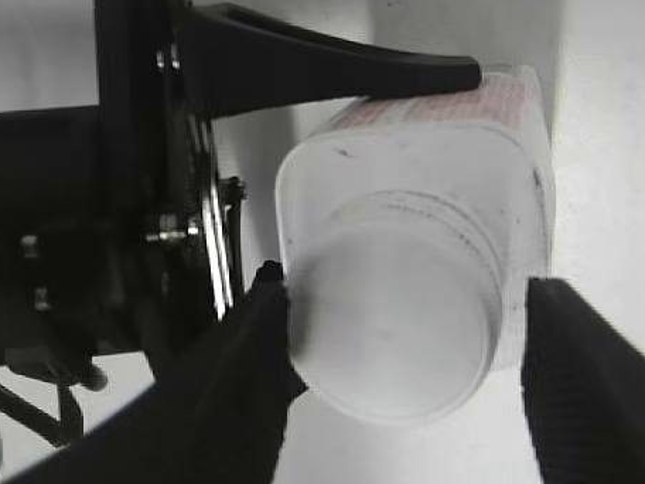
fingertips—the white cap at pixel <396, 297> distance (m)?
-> 0.014 m
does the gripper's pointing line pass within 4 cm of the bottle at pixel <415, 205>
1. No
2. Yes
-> 2
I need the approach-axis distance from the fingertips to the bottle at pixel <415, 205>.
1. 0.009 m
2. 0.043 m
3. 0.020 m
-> 1
